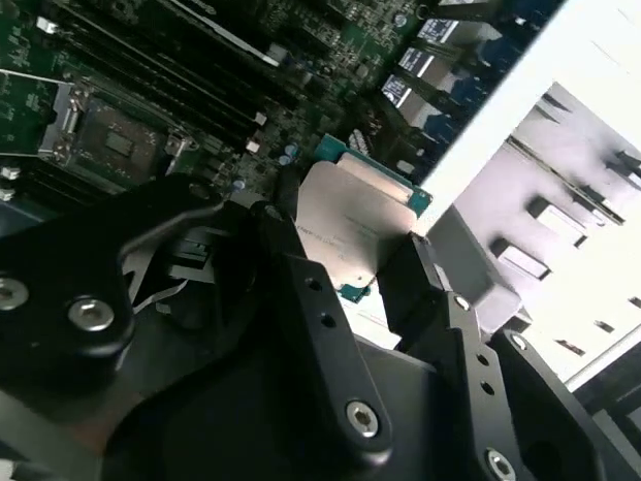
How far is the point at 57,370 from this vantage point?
5.5 centimetres

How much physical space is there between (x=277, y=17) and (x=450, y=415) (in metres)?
0.271

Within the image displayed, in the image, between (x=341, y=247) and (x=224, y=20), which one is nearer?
(x=341, y=247)

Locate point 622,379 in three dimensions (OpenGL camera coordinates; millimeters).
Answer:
(1104, -507, -1477)

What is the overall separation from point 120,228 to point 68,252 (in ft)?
0.040

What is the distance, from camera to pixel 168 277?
0.328ft

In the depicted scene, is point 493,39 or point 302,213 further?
point 493,39

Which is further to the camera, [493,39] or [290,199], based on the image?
[493,39]

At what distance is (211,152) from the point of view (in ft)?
1.037

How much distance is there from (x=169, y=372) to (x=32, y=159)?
0.645 feet

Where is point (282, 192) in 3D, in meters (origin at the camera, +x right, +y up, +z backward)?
(-0.012, 0.015, -0.129)

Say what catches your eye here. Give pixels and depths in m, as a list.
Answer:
- cpu [353, 228]: 0.144 m
- socket [114, 133]: 0.304 m

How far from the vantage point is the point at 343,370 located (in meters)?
0.068

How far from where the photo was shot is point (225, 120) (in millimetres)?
302

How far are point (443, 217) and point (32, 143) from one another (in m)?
0.324

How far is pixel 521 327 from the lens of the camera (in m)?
0.375

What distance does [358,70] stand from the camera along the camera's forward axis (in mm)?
287

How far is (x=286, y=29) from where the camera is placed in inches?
10.80
